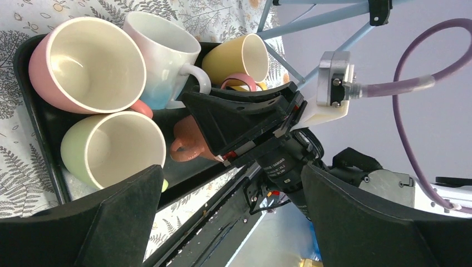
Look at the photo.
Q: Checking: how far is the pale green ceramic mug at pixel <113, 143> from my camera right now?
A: Roughly 29.3 cm
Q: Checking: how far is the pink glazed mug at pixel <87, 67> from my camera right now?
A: Roughly 28.1 cm
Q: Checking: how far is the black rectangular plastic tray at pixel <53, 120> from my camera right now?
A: Roughly 26.1 cm
